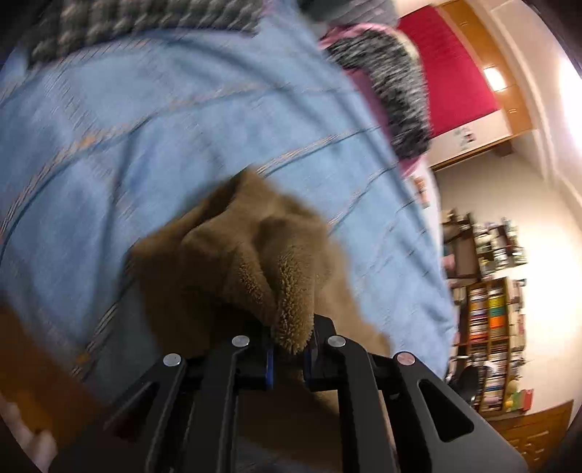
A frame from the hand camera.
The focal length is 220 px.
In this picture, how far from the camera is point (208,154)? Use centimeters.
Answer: Close to 23 centimeters.
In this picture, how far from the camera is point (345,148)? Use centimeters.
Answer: Close to 47 centimeters.
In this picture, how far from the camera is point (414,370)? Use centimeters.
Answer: Close to 5 centimeters.
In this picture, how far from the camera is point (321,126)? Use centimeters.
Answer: Close to 41 centimeters.
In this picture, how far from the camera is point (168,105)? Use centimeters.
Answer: Close to 20 centimeters.
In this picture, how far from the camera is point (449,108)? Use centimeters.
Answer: Close to 222 centimeters.
